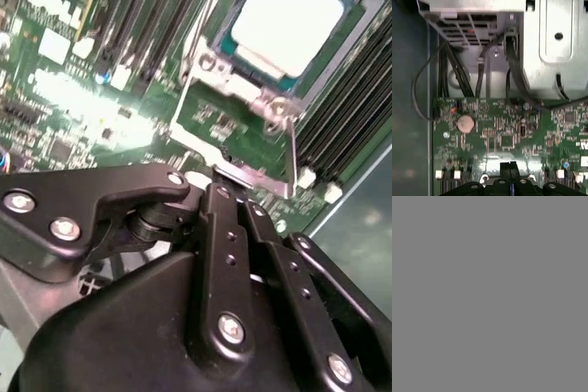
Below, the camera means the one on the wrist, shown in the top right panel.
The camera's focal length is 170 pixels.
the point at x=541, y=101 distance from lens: 0.193 m
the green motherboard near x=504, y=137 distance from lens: 0.196 m
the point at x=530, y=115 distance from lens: 0.193 m
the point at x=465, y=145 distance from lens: 0.199 m
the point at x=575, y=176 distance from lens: 0.176 m
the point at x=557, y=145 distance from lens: 0.192 m
